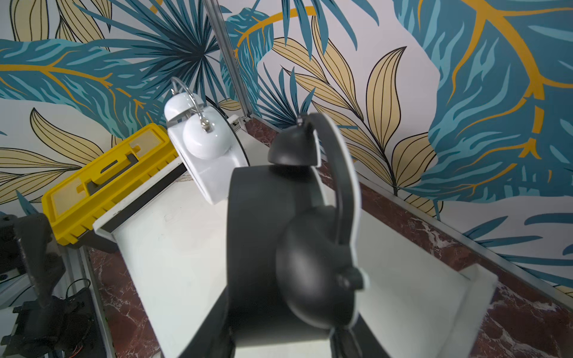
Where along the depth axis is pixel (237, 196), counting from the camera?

around 8.2 cm

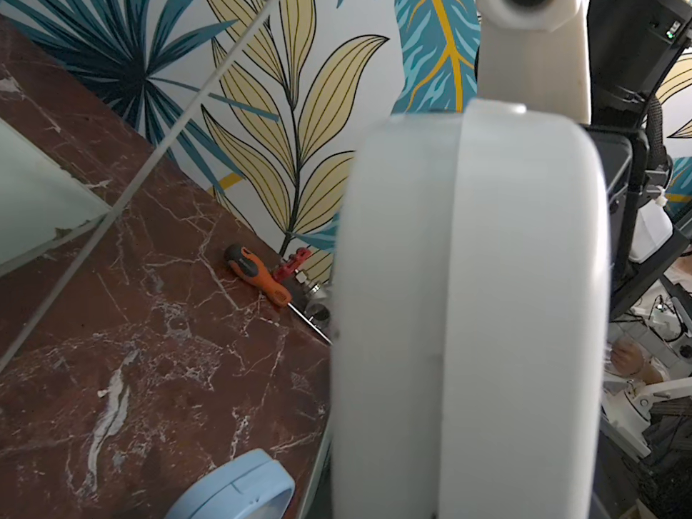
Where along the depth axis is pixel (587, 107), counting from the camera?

around 17.9 cm

